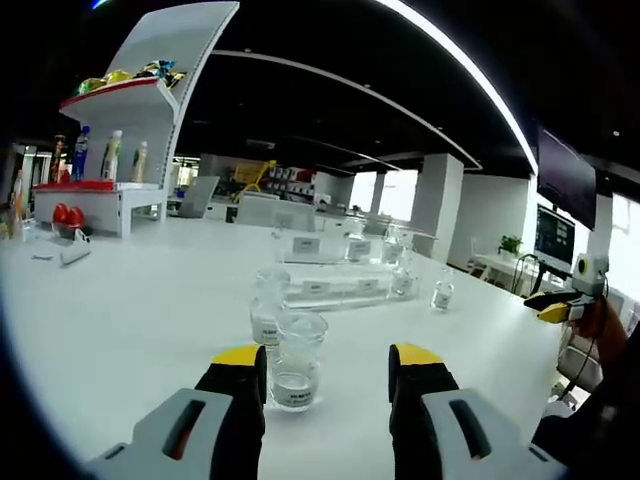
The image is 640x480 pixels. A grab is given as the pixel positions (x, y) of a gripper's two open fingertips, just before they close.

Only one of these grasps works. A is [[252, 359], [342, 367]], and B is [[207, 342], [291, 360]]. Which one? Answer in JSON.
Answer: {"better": "A", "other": "finger_hits_object"}

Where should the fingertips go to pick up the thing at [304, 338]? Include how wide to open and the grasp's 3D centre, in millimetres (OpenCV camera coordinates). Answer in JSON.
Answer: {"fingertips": [[258, 347], [335, 360]], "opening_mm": 60, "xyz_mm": [-23, 86, 146]}

